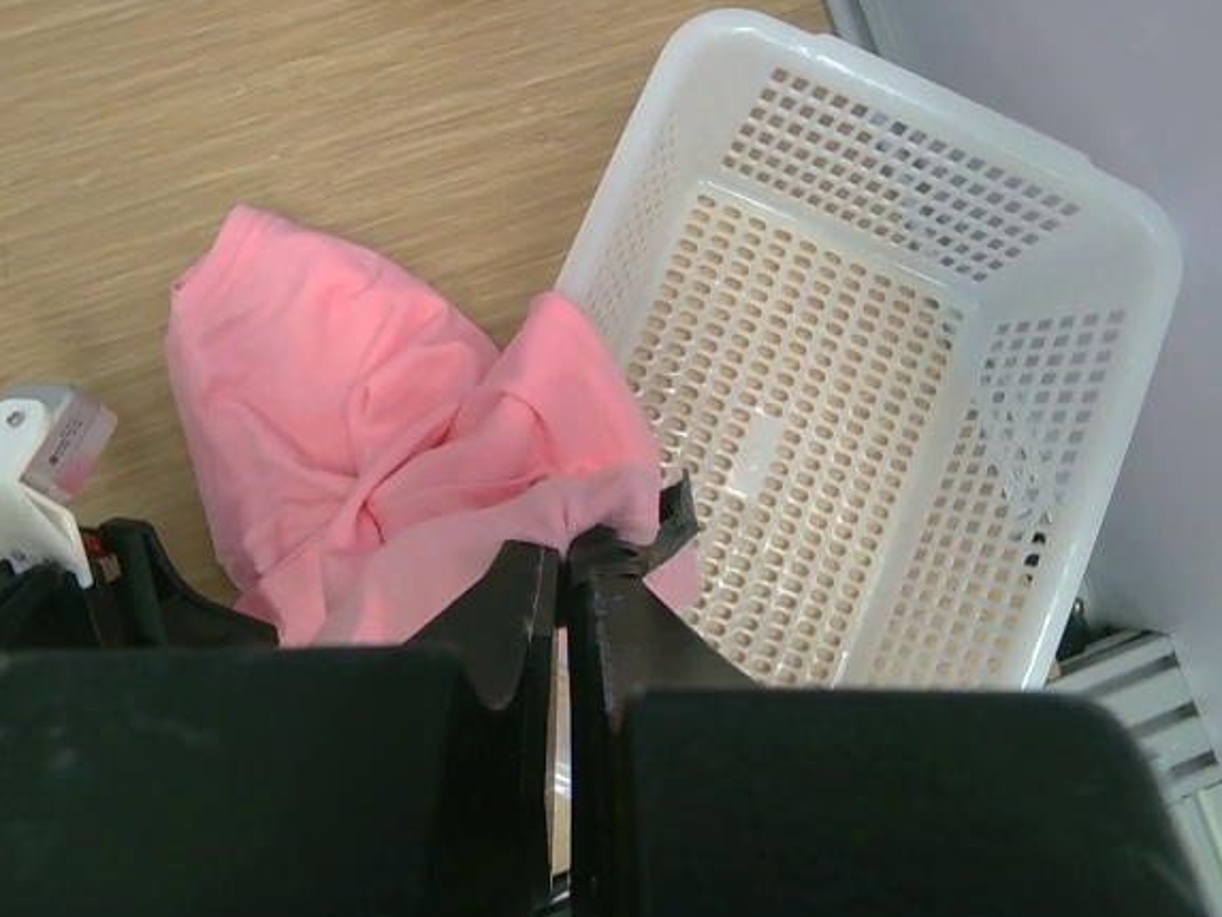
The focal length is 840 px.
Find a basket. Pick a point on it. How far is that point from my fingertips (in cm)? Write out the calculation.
Where the fingertips would meet: pixel (565, 537), depth ≈ 14.9 cm
Basket: pixel (879, 303), depth ≈ 47.9 cm
Forward = object depth - fingertip depth = 47.9 - 14.9 = 33.0 cm
Right of the fingertips ≈ 17.4 cm
Down from the fingertips ≈ -9.4 cm
Total distance = √(forward² + right² + down²) = √(33.0² + 17.4² + (-9.4)²) = 38.5 cm
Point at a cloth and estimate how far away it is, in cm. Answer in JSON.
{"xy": [372, 448], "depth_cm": 42.8}
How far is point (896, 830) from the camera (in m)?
0.031
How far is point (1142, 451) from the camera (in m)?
0.454
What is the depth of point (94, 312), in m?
0.445
